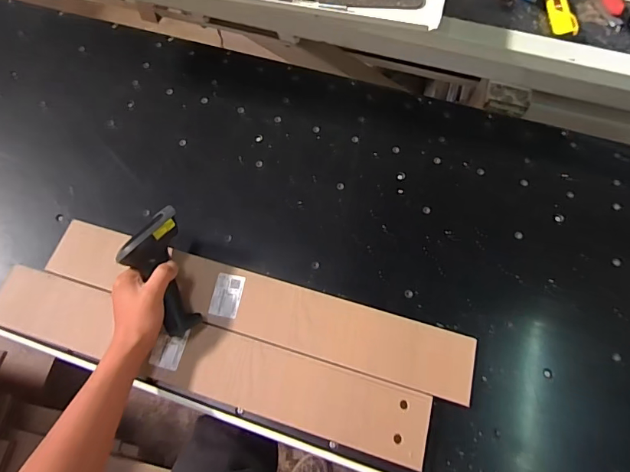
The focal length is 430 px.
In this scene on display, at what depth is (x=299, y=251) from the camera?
667mm

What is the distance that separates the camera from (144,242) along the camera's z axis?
56.1cm

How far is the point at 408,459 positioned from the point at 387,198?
36.2 cm

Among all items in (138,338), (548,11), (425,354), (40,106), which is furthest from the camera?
(40,106)

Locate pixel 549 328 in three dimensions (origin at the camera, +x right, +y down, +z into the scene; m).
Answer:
(0.322, 0.126, 0.630)

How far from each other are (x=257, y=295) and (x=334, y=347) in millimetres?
127

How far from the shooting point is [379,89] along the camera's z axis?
784 millimetres

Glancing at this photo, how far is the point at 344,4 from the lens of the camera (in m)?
0.56

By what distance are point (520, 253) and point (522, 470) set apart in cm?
28.7

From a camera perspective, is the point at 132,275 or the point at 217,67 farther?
the point at 217,67

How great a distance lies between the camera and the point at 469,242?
0.68 metres

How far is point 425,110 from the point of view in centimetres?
77.1

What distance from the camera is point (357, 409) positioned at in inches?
22.61

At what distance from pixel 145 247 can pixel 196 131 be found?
10.57 inches

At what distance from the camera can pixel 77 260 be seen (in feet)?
2.10

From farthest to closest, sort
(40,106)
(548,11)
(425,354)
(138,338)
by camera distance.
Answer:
(40,106)
(548,11)
(425,354)
(138,338)

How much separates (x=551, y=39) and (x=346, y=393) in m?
0.60

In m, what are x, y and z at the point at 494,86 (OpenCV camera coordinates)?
(0.432, -0.364, 1.049)

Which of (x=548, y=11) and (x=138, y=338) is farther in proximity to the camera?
(x=548, y=11)

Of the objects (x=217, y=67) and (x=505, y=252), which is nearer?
(x=505, y=252)

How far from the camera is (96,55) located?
80.7 cm

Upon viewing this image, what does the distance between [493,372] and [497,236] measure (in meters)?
0.20

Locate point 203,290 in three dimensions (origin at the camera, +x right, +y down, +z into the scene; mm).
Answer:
(-161, 77, 622)
